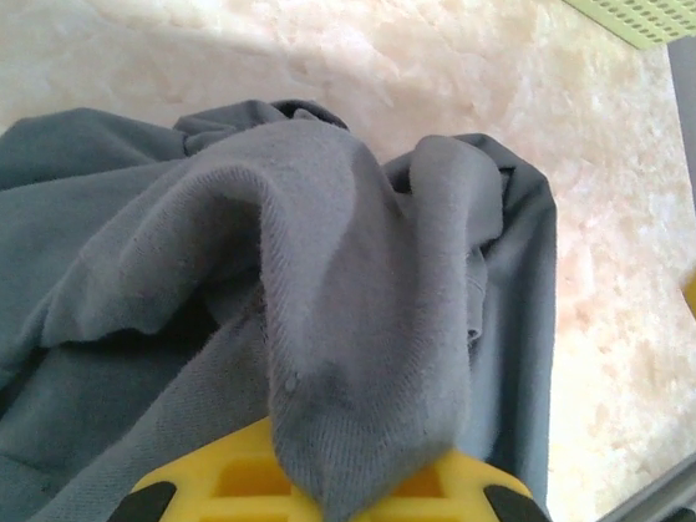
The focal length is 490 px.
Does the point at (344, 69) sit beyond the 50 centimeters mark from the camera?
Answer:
nope
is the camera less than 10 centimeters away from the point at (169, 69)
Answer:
nope
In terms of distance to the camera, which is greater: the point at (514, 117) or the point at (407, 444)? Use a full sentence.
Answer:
Looking at the point at (514, 117) and the point at (407, 444), the one further back is the point at (514, 117).
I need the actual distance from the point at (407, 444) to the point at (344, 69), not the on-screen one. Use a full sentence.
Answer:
The distance separating the point at (407, 444) and the point at (344, 69) is roughly 30.0 centimeters.
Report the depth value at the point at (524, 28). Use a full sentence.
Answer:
The distance between the lens and the point at (524, 28) is 44.7 centimeters.
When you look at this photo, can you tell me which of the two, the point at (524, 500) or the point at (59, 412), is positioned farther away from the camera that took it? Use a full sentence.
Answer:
For the point at (524, 500) versus the point at (59, 412), the deeper object is the point at (59, 412).
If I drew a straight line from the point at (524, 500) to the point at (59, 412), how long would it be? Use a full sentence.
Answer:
The point at (59, 412) lies at a distance from the point at (524, 500) of about 15.4 centimeters.
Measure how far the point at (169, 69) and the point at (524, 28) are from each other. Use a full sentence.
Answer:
The Euclidean distance from the point at (169, 69) to the point at (524, 28) measures 33.7 centimeters.
